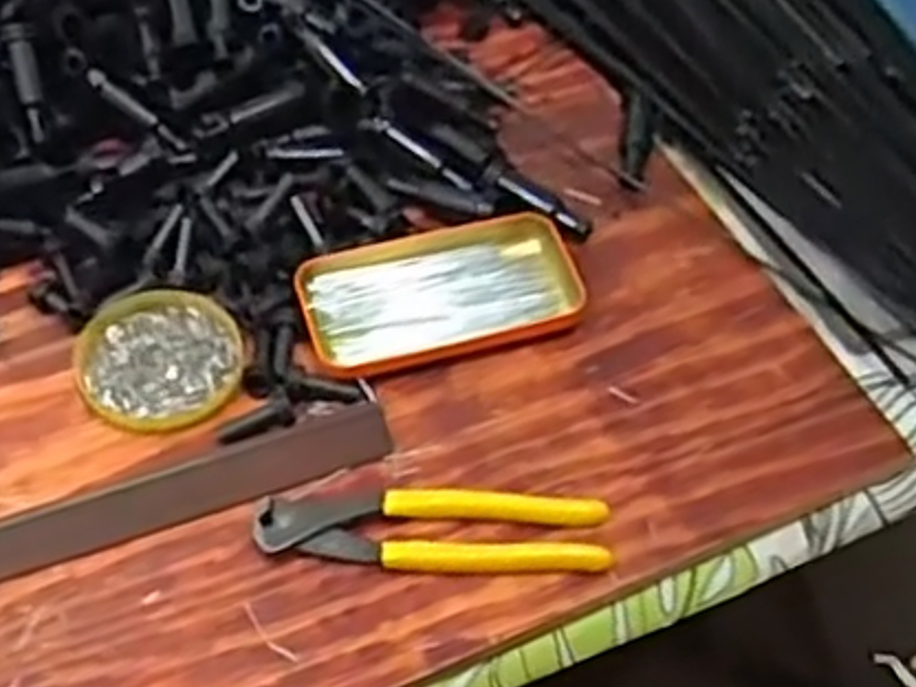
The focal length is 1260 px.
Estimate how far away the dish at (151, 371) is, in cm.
64.5
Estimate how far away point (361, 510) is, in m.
0.58
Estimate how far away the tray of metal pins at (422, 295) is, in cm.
66.6
